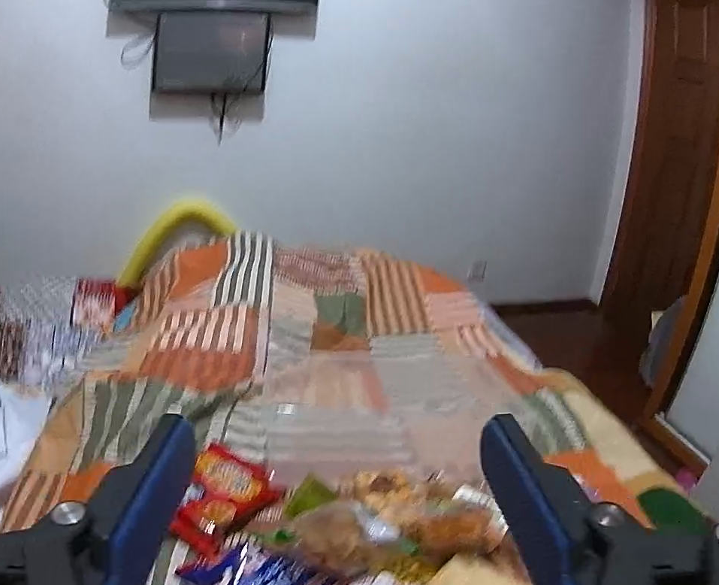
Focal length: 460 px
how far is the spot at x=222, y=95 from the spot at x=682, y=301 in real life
204 centimeters

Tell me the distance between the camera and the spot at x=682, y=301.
165 centimeters

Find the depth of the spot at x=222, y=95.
150 centimeters

